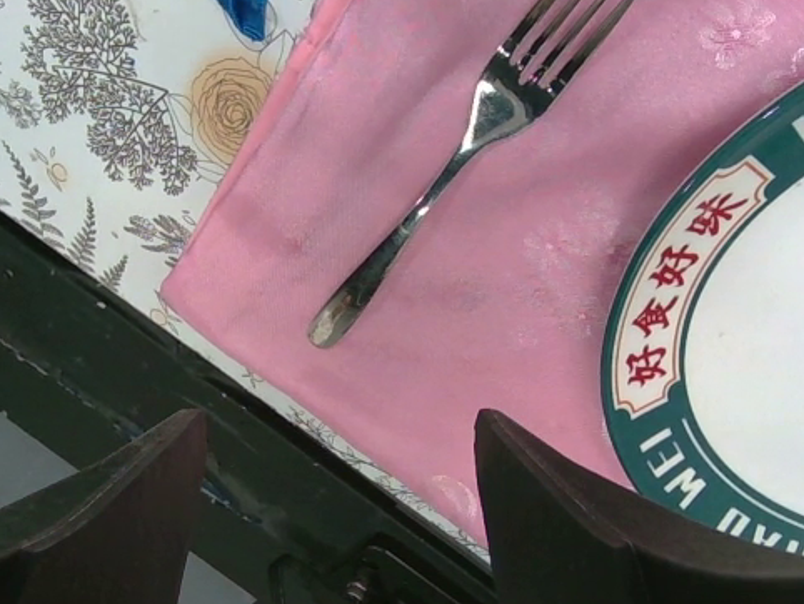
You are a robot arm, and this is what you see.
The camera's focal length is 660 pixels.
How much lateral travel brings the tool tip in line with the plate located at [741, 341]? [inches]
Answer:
5.0 in to the right.
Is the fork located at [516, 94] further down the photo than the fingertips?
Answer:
No.
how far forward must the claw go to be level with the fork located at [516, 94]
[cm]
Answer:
10.1 cm.
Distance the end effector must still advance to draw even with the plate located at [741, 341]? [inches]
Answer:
2.0 in.
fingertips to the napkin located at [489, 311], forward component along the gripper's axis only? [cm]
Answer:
7.8 cm.
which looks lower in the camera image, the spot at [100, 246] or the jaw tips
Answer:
The jaw tips.
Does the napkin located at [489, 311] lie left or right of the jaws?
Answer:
Right.
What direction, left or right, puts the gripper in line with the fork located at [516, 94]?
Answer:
Right.
